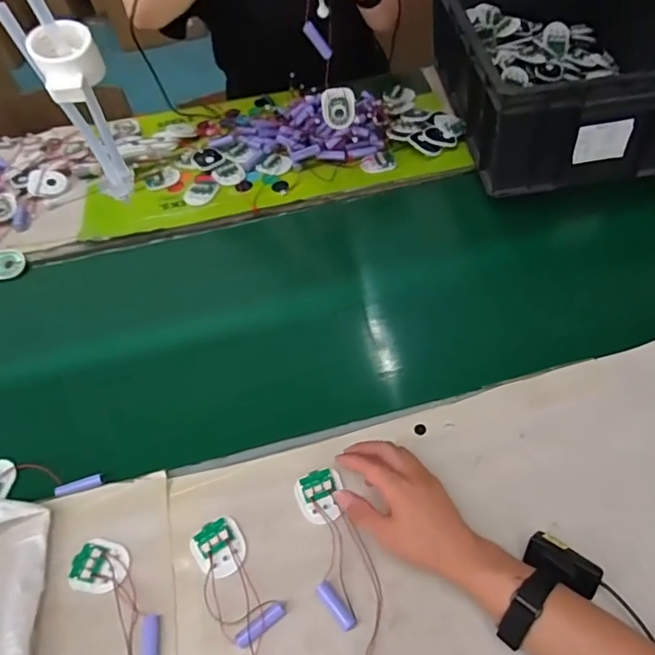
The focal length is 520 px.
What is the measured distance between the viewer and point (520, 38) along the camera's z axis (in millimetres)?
1020

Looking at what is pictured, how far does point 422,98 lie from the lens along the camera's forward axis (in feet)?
3.310

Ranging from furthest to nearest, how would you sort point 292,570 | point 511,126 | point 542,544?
point 511,126 → point 292,570 → point 542,544

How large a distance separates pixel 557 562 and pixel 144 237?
2.497 ft

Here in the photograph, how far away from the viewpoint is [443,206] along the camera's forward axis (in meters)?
1.078

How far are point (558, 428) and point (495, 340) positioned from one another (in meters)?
0.531

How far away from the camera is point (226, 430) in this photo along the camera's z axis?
885 mm

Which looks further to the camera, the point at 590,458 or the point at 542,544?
the point at 590,458

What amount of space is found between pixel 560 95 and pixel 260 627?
73.3 cm

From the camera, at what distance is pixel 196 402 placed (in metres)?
0.881

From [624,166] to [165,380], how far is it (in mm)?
811

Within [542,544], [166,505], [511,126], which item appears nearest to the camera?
[542,544]

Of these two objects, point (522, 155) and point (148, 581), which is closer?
point (148, 581)

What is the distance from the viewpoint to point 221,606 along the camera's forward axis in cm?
49.6

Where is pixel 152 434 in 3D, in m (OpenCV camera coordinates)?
(-0.259, 0.165, 0.814)

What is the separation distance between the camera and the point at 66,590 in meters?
0.545

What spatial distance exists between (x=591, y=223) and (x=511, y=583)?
0.717 metres

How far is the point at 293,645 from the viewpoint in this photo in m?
0.473

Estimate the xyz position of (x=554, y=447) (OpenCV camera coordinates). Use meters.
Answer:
(0.257, 0.136, 0.548)

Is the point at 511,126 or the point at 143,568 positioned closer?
the point at 143,568

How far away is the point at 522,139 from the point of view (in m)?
0.735

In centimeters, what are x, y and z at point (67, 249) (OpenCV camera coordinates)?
(-40.5, -11.8, 89.7)

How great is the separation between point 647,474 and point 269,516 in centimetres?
41.4
